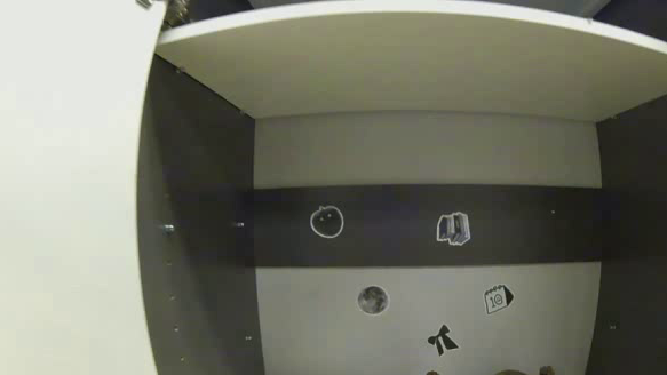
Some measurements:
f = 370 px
pixel (363, 261) distance from lens (cm) ... 46.0
pixel (272, 288) observed depth (cm) ... 46.8
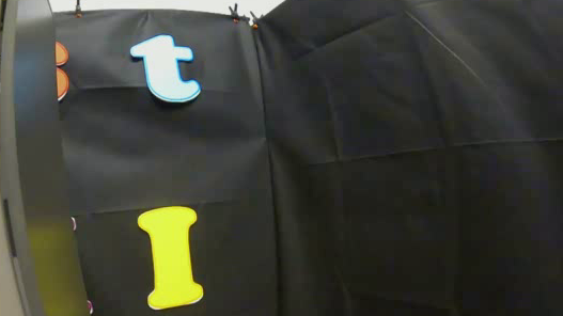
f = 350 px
pixel (247, 281) distance from lens (cm) ... 106.2
pixel (177, 258) observed depth (cm) ... 94.1
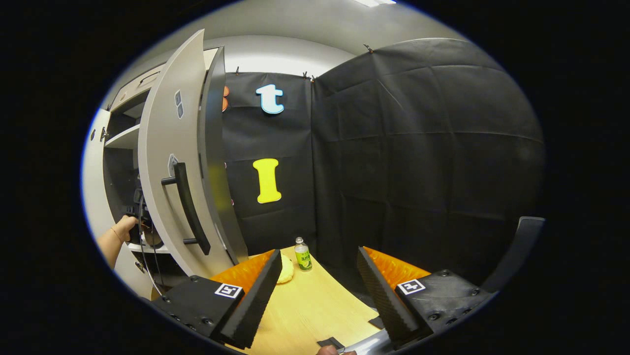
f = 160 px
pixel (328, 159) distance from lens (cm) ... 111.5
pixel (320, 93) observed depth (cm) ... 107.5
